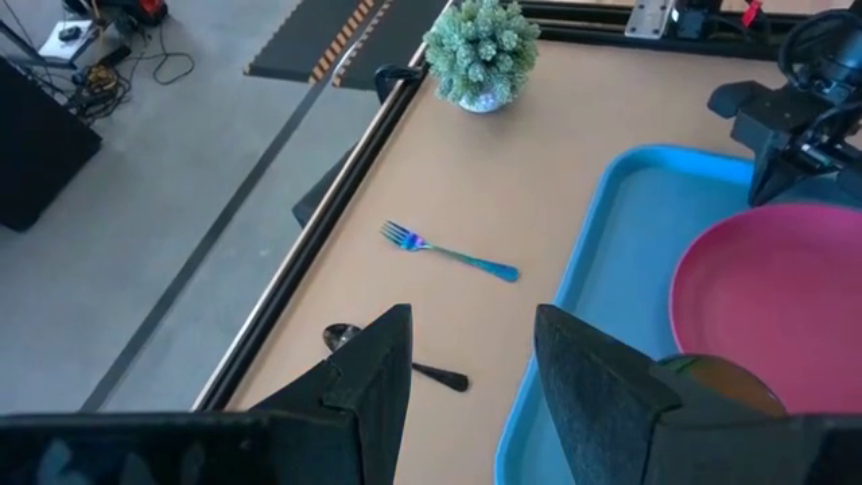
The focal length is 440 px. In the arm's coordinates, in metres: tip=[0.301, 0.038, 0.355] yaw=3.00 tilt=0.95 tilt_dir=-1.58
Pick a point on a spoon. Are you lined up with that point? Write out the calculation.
Spoon: pixel (337, 332)
Spot straight below the gripper: (514, 478)
Offset right in the picture ≈ -0.186 m
Offset up in the picture ≈ 0.150 m
Picture right, in the arm's axes = (cos(yaw), sin(yaw)) = (cos(3.00), sin(3.00)) = (-0.990, 0.141)
Picture up, in the arm's axes = (-sin(yaw), cos(yaw)) = (-0.141, -0.990)
Move = offset right · picture right + offset up · picture up = -0.186 · (-0.990, 0.141) + 0.150 · (-0.141, -0.990) = (0.163, -0.175) m
New position = tip + move = (0.301, 0.038) + (0.163, -0.175) = (0.464, -0.137) m
Distance to move = √(0.163² + (-0.175)²) = 0.239 m
Lined up (within 0.02 m)? 0.239 ≥ 0.02, so no
